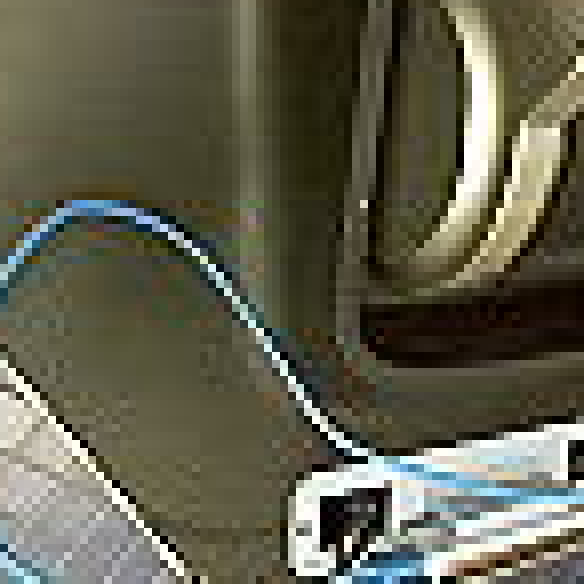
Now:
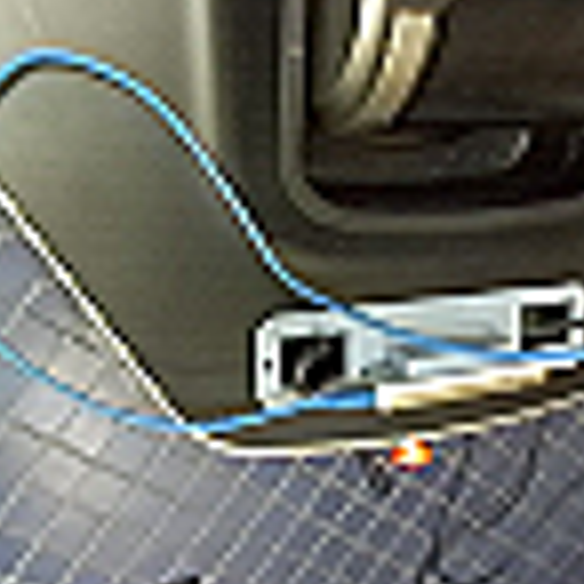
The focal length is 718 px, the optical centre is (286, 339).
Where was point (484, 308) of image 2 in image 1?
[531, 445]
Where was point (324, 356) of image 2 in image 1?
[371, 520]
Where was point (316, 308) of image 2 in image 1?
[358, 462]
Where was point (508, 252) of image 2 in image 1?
[560, 386]
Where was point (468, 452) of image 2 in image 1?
hidden
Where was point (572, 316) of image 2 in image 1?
out of view
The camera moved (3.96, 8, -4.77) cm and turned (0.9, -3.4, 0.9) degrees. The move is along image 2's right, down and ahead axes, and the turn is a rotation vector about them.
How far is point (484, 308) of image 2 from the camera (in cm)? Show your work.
Match in image 1: (531, 445)
Lens distortion: small
With the camera's turn undone = (531, 445) rotated by (-0.9, 3.4, -0.9) degrees = (582, 455)
Disparity in y = 455 - 308 = 147 px
Pixels from centre = 455 - 339 = 116 px
Depth = (focal length × move down - pixels from centre × move ahead) / disparity = (718 × 8 - 116 × (-4.77)) / 147 = (5744 - (-553.32)) / 147 = 6297.32 / 147 = 42.8 cm
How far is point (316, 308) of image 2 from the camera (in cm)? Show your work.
Match in image 1: (358, 462)
Lens distortion: small
With the camera's turn undone = (358, 462) rotated by (-0.9, 3.4, -0.9) degrees = (404, 473)
Disparity in y = 473 - 308 = 165 px
Pixels from centre = 473 - 339 = 134 px
Depth = (focal length × move down - pixels from centre × move ahead) / disparity = (718 × 8 - 134 × (-4.77)) / 165 = (5744 - (-639.18)) / 165 = 6383.18 / 165 = 38.7 cm
